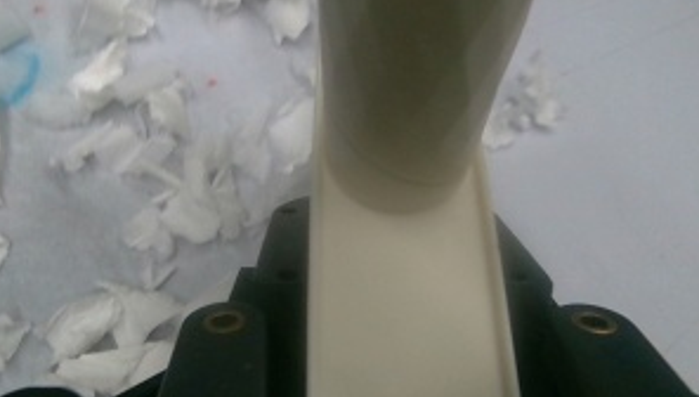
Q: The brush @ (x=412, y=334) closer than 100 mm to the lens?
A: yes
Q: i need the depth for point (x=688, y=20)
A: About 311 mm.
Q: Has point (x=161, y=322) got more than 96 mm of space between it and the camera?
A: yes
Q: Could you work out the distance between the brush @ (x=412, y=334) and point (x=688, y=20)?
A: About 329 mm.
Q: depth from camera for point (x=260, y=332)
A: Roughly 70 mm from the viewpoint.
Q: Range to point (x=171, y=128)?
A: I'd estimate 185 mm.
